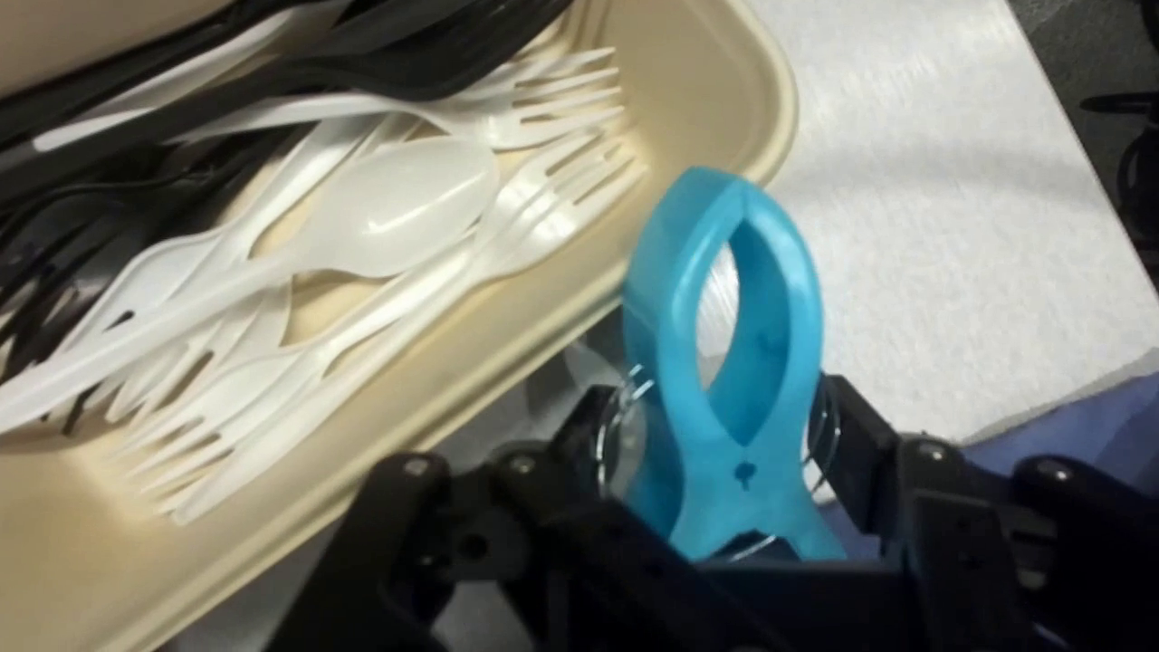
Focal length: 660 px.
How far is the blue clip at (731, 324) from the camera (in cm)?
12.4
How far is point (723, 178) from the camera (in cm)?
12.3
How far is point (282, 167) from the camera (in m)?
0.17
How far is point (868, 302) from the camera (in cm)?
19.2
